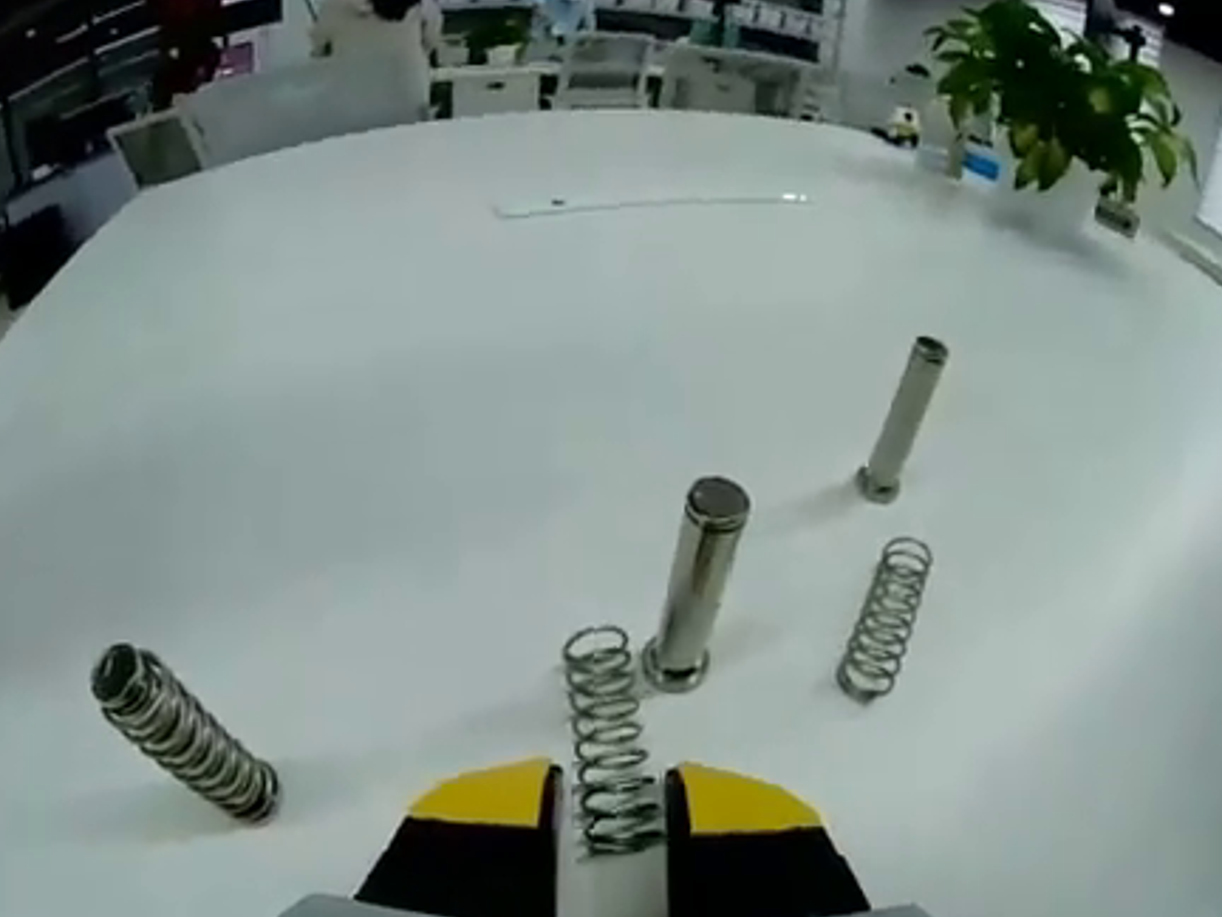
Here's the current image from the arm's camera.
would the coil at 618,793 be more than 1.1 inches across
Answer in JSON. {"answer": false}
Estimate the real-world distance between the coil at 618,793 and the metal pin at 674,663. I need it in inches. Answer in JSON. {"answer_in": 1.3}
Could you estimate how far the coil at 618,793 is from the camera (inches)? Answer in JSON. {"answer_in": 4.7}
